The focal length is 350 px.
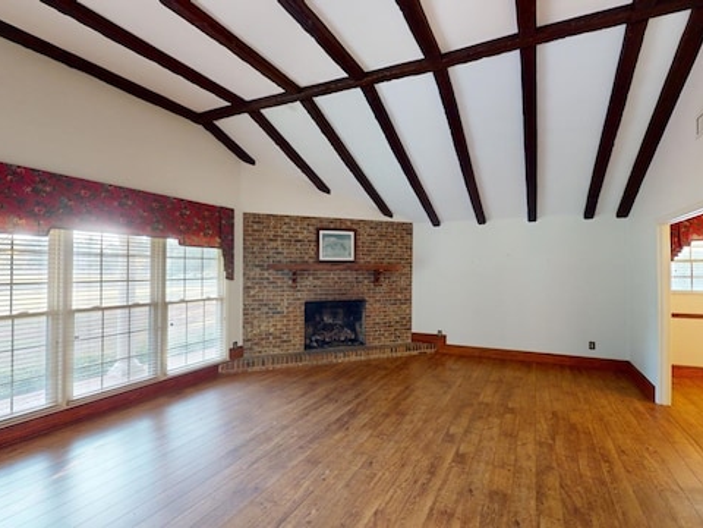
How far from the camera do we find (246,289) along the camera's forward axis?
5.61 metres

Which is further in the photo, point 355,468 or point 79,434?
point 79,434

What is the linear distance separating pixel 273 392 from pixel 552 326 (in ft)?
14.1

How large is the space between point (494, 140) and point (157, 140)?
158 inches

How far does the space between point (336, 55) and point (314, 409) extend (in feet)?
11.6

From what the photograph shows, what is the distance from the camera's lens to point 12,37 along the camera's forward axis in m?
3.31

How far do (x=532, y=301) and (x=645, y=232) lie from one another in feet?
6.28

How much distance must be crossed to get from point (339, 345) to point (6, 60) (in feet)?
16.4

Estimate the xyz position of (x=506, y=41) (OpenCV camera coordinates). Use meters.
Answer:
(1.34, -1.90, 2.85)

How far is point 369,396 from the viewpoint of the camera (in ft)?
13.5

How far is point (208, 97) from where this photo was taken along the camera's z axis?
432 cm

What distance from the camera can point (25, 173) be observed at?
132 inches

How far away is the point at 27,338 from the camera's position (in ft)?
11.5

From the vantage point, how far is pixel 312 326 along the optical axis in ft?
20.0

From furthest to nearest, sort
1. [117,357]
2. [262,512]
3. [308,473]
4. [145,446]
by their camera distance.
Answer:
[117,357] → [145,446] → [308,473] → [262,512]

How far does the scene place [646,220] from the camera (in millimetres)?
3873

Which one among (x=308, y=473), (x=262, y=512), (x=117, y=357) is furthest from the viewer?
(x=117, y=357)

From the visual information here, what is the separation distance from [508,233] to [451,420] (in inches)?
137

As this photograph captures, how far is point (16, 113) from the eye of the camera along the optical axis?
3366 millimetres

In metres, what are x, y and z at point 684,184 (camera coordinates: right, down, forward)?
(3.06, -0.73, 2.86)

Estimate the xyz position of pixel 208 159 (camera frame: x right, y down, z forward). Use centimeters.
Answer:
(-193, -145, 509)

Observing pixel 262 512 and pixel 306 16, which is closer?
pixel 262 512

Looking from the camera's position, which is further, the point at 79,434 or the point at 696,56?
the point at 79,434
